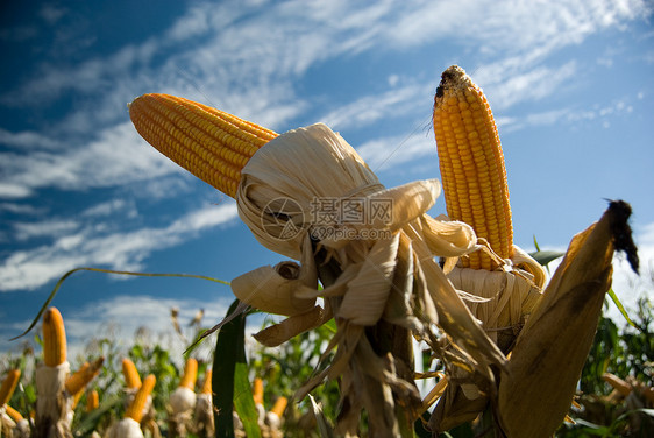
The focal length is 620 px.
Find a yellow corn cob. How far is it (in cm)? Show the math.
Position in the image: (473, 165)
Edge pixels: (452, 68), (491, 266)
Apparent size = √((491 - 452)² + (266 - 68)²) = 202 px
Physical size ≈ 15.5 cm
Distance = focal length · physical size / apparent size = 620 · 15.5 / 202 = 47.6 cm
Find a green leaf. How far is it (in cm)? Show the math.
Position in the image: (107, 272)
Edge pixels: (9, 339), (228, 283)
Apparent size = √((228 - 9)² + (339 - 283)²) = 226 px
Physical size ≈ 19.3 cm
Distance = focal length · physical size / apparent size = 620 · 19.3 / 226 = 52.9 cm
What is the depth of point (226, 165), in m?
0.444
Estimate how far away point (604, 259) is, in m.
0.367
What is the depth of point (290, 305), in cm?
37.2
